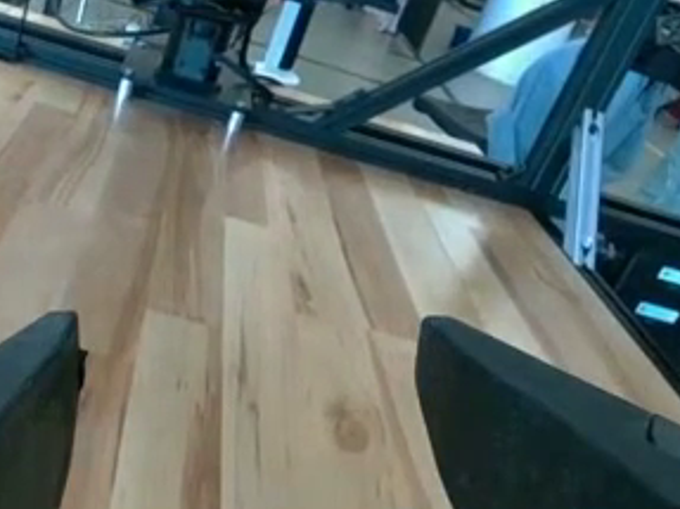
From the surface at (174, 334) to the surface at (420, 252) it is 267 mm.
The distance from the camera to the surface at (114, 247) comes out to 447 mm.
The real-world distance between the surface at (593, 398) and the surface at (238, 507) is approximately 254 mm.
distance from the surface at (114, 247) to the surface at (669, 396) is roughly 375 mm
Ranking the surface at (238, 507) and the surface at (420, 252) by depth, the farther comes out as the surface at (420, 252).
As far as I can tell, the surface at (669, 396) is 555 mm from the camera.
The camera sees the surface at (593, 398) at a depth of 86 mm.
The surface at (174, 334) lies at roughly 397 mm from the camera.
